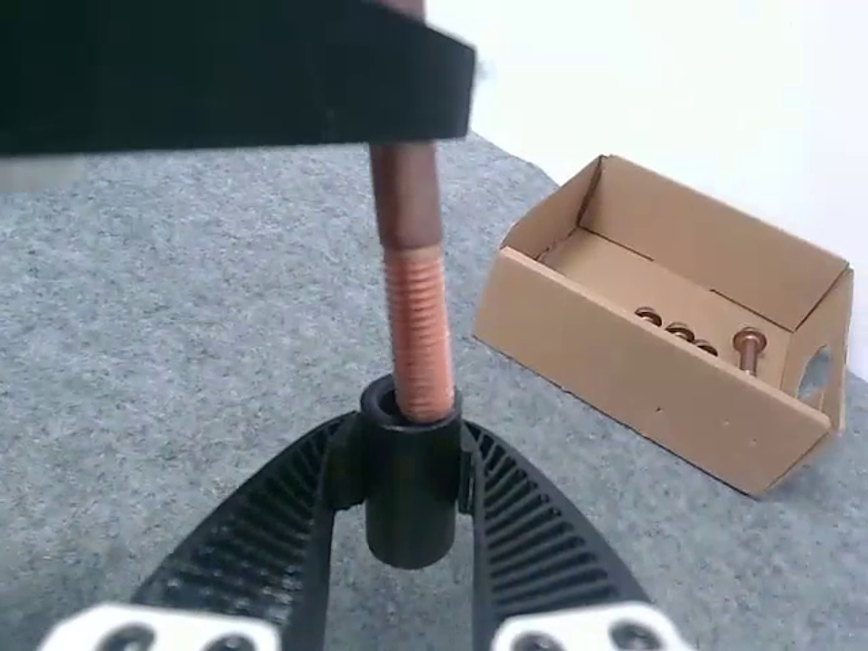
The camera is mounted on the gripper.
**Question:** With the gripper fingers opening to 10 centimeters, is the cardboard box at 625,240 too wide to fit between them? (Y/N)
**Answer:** Y.

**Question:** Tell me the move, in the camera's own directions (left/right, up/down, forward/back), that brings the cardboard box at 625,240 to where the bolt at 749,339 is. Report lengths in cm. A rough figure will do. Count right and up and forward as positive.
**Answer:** (6, -8, -7)

